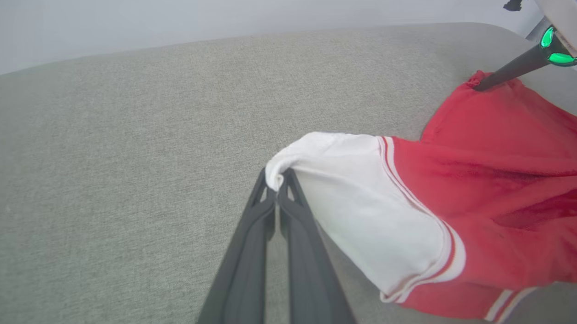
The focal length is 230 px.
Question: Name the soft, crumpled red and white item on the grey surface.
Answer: A piece of fabric or clothing

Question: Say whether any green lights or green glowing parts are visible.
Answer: Yes, there are.

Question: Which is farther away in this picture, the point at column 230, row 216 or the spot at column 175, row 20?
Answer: the spot at column 175, row 20

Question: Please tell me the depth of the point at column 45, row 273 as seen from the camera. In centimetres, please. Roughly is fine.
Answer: 16 cm

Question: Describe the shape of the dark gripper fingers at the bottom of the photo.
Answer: Long and tapered

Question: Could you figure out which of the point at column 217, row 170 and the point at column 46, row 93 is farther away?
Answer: the point at column 46, row 93

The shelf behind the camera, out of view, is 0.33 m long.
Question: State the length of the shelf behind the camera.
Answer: 0.33 m

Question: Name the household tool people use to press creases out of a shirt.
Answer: An iron

